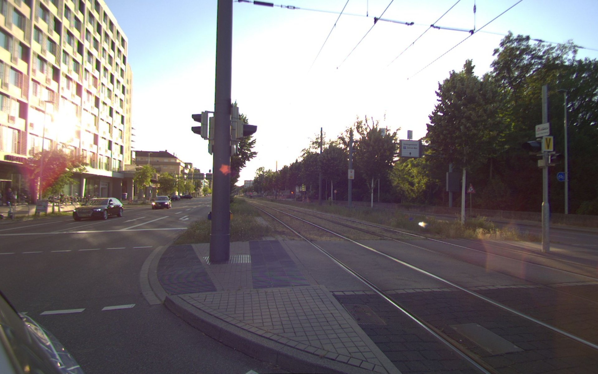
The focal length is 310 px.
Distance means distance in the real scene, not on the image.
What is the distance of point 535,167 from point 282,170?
148ft

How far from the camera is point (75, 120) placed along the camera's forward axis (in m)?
41.7

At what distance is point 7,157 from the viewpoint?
28.9 metres

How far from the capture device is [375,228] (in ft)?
48.7

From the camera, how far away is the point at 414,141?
30600 mm

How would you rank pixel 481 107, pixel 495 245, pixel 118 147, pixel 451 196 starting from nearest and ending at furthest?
pixel 495 245, pixel 481 107, pixel 451 196, pixel 118 147

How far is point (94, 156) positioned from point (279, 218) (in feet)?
136

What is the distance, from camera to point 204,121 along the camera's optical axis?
677cm

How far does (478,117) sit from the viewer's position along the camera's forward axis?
13591 mm

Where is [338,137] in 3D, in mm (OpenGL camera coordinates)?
(8289, 8924, -58620)

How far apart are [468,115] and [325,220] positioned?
9426 mm

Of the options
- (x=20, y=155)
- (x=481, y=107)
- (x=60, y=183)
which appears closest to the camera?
(x=481, y=107)

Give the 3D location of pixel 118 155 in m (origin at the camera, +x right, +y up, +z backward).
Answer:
(-32.57, 5.53, -57.61)

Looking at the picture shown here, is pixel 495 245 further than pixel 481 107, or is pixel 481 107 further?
pixel 481 107

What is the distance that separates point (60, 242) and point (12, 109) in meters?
29.0

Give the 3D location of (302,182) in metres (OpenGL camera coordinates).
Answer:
(1.15, 0.43, -43.86)

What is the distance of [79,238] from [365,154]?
18.8m

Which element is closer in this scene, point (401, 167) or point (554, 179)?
point (554, 179)

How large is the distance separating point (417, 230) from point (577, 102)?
1383 inches

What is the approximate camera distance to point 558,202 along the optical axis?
22.6 meters

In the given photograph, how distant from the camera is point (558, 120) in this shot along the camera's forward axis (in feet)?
77.6

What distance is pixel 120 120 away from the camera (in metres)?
58.4
